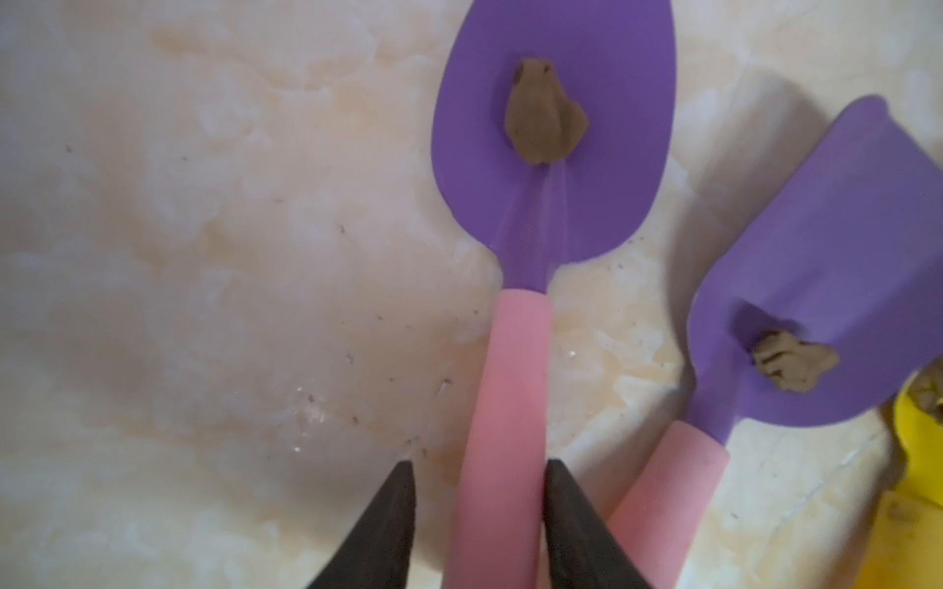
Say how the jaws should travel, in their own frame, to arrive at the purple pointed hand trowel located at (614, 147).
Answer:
4.3 cm right, then 7.9 cm up, then 5.0 cm forward
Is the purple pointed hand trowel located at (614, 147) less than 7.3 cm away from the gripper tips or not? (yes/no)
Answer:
No
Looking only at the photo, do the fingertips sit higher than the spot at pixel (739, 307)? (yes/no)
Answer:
No
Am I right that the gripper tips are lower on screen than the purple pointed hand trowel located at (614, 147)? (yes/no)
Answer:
Yes
